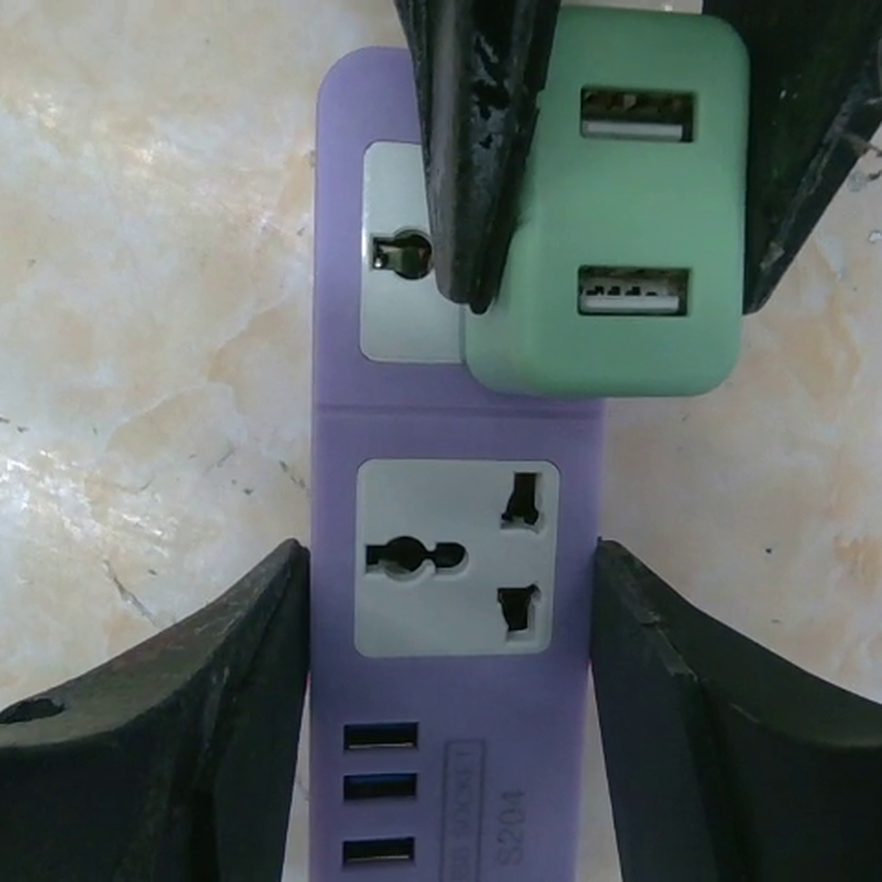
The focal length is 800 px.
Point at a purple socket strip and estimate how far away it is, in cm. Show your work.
Position in the image: (456, 721)
Endpoints: (313, 464), (600, 467)
Apparent size = sqrt((600 - 313)**2 + (467 - 464)**2) = 287 px
True size ~ 4.7 cm
Distance = focal length * true size / apparent size = 800 * 4.7 / 287 = 13.1 cm
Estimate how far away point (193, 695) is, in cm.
7.9
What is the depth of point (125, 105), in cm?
14.5
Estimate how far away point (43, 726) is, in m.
0.07
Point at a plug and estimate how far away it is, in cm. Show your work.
Position in the image: (609, 322)
Endpoints: (520, 200), (743, 207)
Apparent size = sqrt((743 - 520)**2 + (207 - 200)**2) = 223 px
True size ~ 2.3 cm
Distance = focal length * true size / apparent size = 800 * 2.3 / 223 = 8.3 cm
